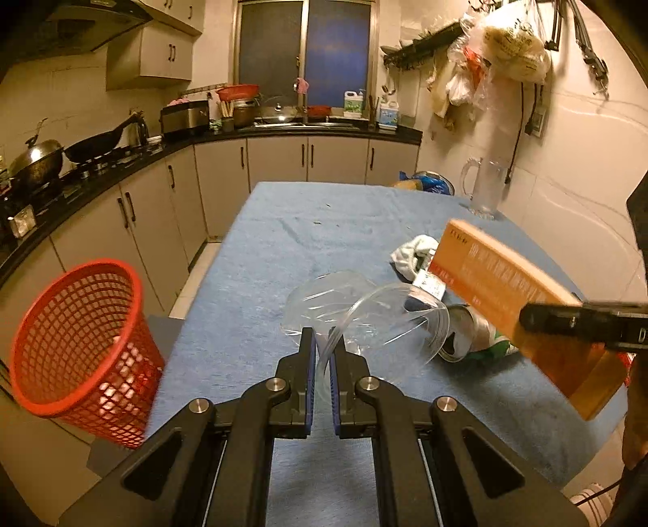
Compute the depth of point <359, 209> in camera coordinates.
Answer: 49.2 cm
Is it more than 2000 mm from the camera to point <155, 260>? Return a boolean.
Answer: false
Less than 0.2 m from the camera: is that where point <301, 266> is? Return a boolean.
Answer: false
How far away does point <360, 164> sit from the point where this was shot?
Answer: 142.8 cm
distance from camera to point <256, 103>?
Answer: 148.0 cm
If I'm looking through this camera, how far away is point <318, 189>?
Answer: 57.4 cm
